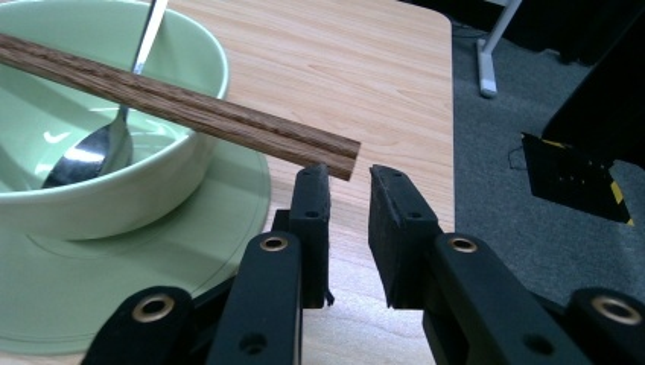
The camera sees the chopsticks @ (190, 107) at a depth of 0.114 meters.
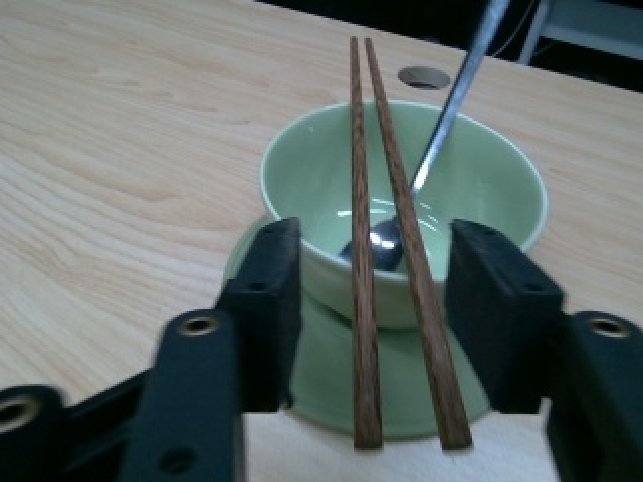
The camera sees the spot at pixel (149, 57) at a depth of 0.423 meters.
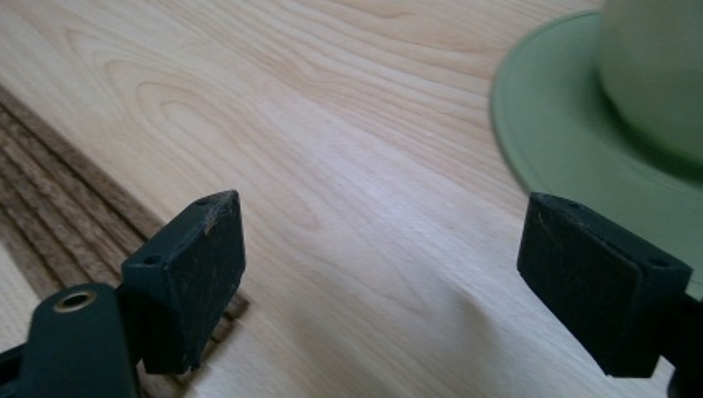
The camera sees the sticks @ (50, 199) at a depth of 0.145 meters.
